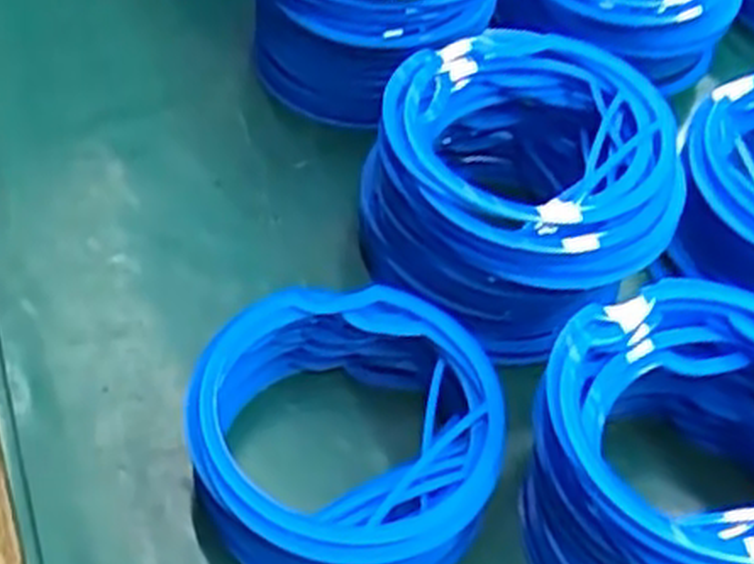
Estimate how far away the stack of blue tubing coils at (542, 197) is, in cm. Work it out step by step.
Opposite edges: (517, 30), (517, 365)
Real span ~ 12.3 cm
Span in the image = 365 - 30 = 335 px
Focal length ~ 1080 px
Distance = focal length * real span / span in the image = 1080 * 12.3 / 335 = 39.7 cm
